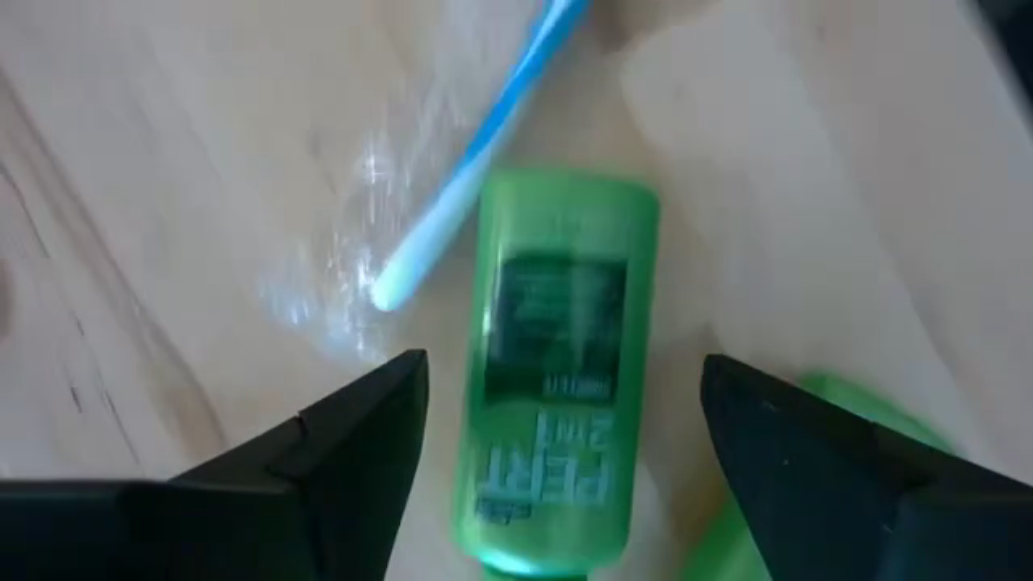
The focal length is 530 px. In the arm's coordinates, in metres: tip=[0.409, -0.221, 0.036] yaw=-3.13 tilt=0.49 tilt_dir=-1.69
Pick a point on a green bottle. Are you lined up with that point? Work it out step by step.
Green bottle: pixel (556, 388)
Where the gripper would land: (568, 386)
Error right in the image ≈ -0.005 m
Error up in the image ≈ 0.000 m
Image right, in the arm's axes = (cos(yaw), sin(yaw)) = (cos(-3.13), sin(-3.13)) = (-1.000, -0.012)
Image up, in the arm's axes = (-sin(yaw), cos(yaw)) = (0.012, -1.000)
Move = error right * image right + error up * image up = -0.005 * (-1.000, -0.012) + 0.000 * (0.012, -1.000) = (0.005, 0.000) m
Target = tip + move = (0.409, -0.221) + (0.005, 0.000) = (0.414, -0.221) m
Distance to move = sqrt(0.005^2 + 0.000^2) = 0.005 m
Lined up (within 0.02 m)? 0.005 < 0.02, so yes
